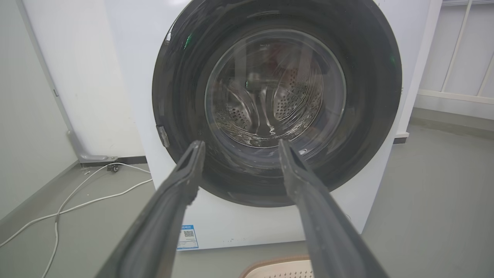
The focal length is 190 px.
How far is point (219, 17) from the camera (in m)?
0.32
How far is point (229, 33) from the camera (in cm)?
33.7
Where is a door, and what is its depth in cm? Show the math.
Pixel: (370, 97)
Endpoints: (152, 103), (398, 103)
Span in pixels = 398 − 152 = 246 px
Physical span ≈ 49.0 cm
Depth = focal length × physical span ÷ span in pixels = 190 × 49.0 ÷ 246 = 37.8 cm
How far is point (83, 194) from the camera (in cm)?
91.2
